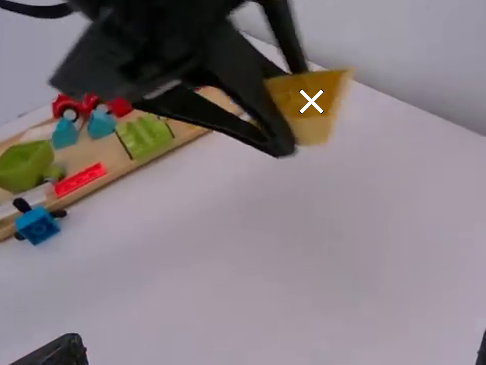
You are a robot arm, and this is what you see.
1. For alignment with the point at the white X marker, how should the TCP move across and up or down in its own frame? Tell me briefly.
Approximately 1.3 centimetres to the right and 3.6 centimetres up.
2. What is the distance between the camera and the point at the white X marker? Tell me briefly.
18.5 centimetres from the camera.
